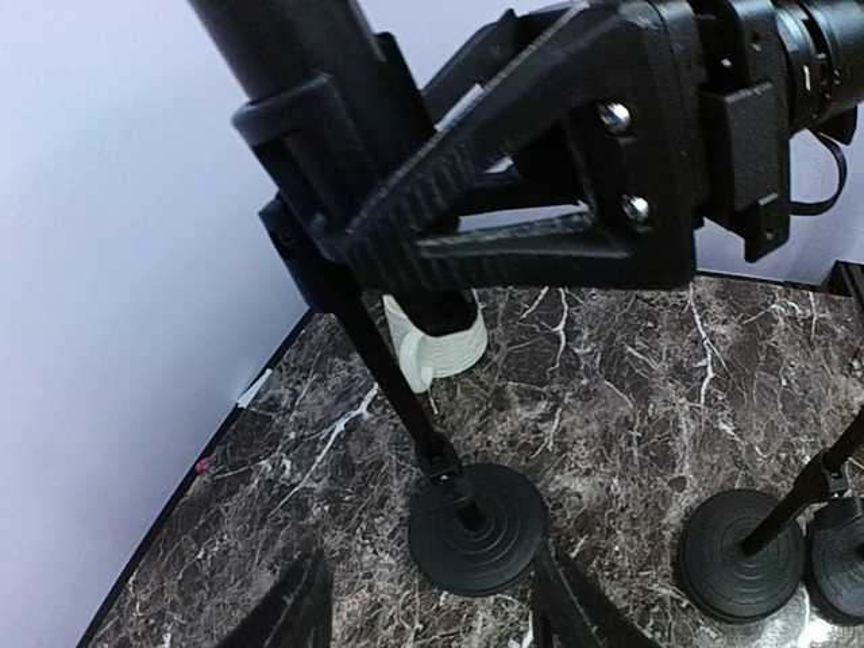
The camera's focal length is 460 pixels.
Which border of the image, right or left, is nearer to the stand @ 745,554?
Answer: right
Suppose a robot drags the stand @ 745,554 a little to the right. Relative to the image, is that toward the centre or away from the centre?
Answer: away from the centre
